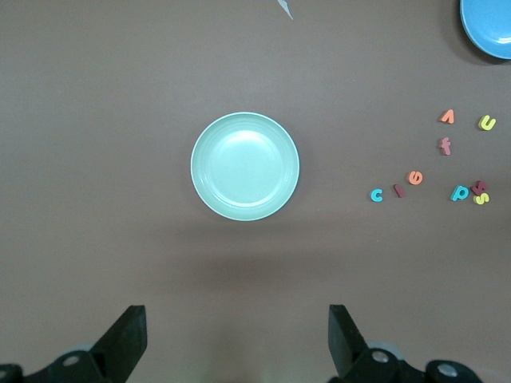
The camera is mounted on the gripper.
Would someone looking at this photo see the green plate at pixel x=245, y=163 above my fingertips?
yes

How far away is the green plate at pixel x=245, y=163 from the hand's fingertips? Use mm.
435mm

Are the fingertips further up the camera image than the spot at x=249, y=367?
yes

